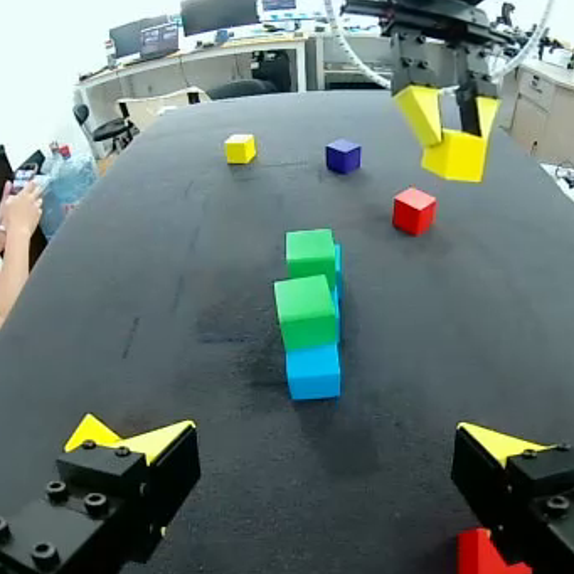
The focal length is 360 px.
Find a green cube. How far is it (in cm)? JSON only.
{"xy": [305, 303], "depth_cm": 19.5}
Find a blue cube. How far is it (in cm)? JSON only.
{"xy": [313, 371], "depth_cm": 20.1}
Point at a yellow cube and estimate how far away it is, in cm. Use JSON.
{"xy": [238, 143], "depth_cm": 42.2}
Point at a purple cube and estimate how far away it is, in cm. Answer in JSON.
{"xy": [344, 155], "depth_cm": 39.0}
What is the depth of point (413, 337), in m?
0.250
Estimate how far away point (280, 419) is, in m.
0.210
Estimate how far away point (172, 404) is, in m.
0.216
